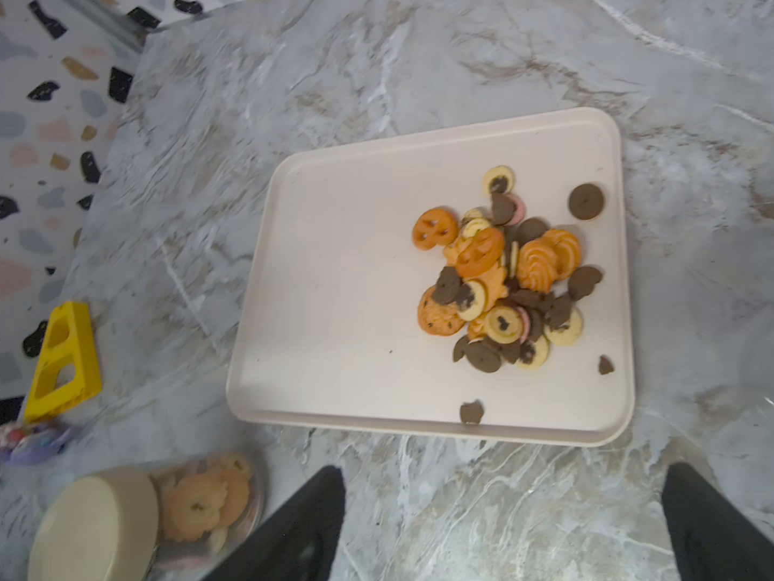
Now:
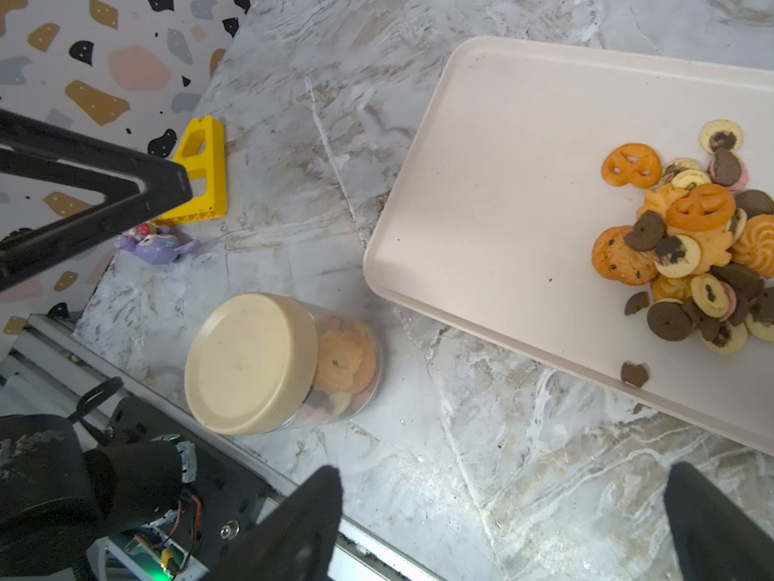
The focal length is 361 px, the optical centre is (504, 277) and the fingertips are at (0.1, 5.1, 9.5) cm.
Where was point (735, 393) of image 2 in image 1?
[552, 399]
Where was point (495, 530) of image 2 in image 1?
out of view
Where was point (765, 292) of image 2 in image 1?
[551, 304]
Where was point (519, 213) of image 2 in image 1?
[354, 300]
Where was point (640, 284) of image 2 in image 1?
[455, 332]
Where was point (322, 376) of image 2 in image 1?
[177, 527]
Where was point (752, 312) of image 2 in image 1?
[548, 324]
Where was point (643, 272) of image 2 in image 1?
[453, 322]
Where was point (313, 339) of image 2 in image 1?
[150, 498]
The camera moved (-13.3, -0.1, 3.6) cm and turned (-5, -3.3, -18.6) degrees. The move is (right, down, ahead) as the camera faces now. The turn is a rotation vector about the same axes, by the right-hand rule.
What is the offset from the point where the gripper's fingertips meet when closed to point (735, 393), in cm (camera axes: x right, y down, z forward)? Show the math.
In image 1: (552, 399)
Lens distortion: small
With the camera's turn undone = (552, 399) rotated by (5, 3.3, 18.6) degrees = (536, 378)
Shift in x = 536 - 735 = -199 px
Pixels from centre = 536 - 504 = 32 px
Depth = (focal length · move right - pixels from centre · move ahead) / shift = (361 · (-13.3) - 32 · 3.6) / (-199) = (-4801.3 - 115.2) / (-199) = -4916.5 / (-199) = 24.7 cm
Right of the camera ≈ 15.8 cm
Down from the camera ≈ 7.4 cm
Offset = (right, down, depth) - fingertips = (15.8, 7.4, 24.7) - (0.1, 5.1, 9.5) = (15.7, 2.3, 15.2) cm
Between the fingers? no
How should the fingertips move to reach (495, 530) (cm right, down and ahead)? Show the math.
In image 1: out of view, so can't triangulate
Estimated depth ≈ 26.7 cm
Right of the camera ≈ -0.7 cm
Down from the camera ≈ 17.5 cm
Offset = (right, down, depth) - fingertips = (-0.7, 17.5, 26.7) - (0.1, 5.1, 9.5) = (-0.8, 12.4, 17.2) cm
Between the fingers? no
